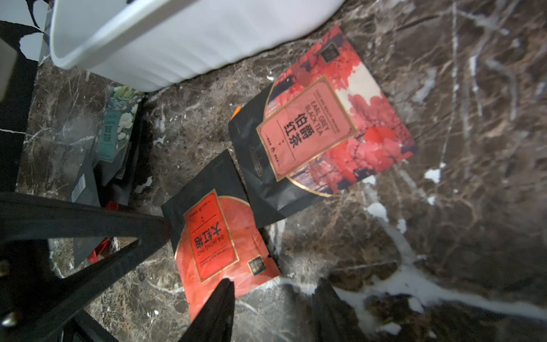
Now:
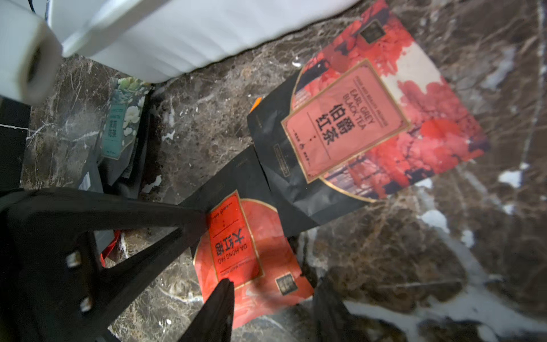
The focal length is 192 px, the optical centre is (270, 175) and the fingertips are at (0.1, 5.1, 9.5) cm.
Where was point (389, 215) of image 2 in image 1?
[342, 208]
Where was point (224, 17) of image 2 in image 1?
[205, 39]
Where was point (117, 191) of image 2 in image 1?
[111, 191]
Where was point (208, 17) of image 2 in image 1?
[190, 38]
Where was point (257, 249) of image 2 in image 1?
[232, 239]
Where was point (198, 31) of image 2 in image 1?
[184, 49]
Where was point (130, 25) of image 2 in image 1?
[124, 44]
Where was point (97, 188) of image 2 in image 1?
[91, 189]
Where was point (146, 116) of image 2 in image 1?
[139, 122]
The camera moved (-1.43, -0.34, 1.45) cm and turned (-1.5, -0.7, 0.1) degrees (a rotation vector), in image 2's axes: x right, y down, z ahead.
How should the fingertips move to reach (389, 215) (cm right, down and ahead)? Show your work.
Match in image 1: (342, 208)
Lens distortion: small
Without the rotation = (342, 208) rotated by (1.5, 0.7, -0.1) degrees = (344, 203)
Disparity in x = 344 - 389 = -45 px
Pixels from centre = 344 - 270 = 74 px
Depth = (focal length * move right - pixels from centre * move ahead) / disparity = (192 * (-1.43) - 74 * 1.45) / (-45) = (-274.56 - 107.3) / (-45) = -381.86 / (-45) = 8.5 cm
Right of the camera = (x - centre x) * depth / focal length = (389 - 270) * 8.5 / 192 = 5.3 cm
Down from the camera = (y - centre y) * depth / focal length = (215 - 175) * 8.5 / 192 = 1.8 cm
Offset = (right, down, depth) - fingertips = (5.3, 1.8, 8.5) - (0.1, 5.1, 9.5) = (5.2, -3.3, -1.0) cm
Would the fingertips close on that exact spot? no
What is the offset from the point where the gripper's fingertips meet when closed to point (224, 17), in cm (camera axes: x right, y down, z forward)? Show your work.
Match in image 1: (205, 39)
Lens distortion: small
Without the rotation = (205, 39) rotated by (1.5, 0.7, -0.1) degrees = (206, 32)
Disparity in x = 206 - 224 = -18 px
Pixels from centre = 206 - 270 = -64 px
Depth = (focal length * move right - pixels from centre * move ahead) / disparity = (192 * (-1.43) - (-64) * 1.45) / (-18) = (-274.56 - (-92.8)) / (-18) = -181.76 / (-18) = 10.1 cm
Right of the camera: about -2.4 cm
Down from the camera: about -7.7 cm
Offset = (right, down, depth) - fingertips = (-2.4, -7.7, 10.1) - (0.1, 5.1, 9.5) = (-2.5, -12.8, 0.6) cm
Would the fingertips close on that exact spot? no
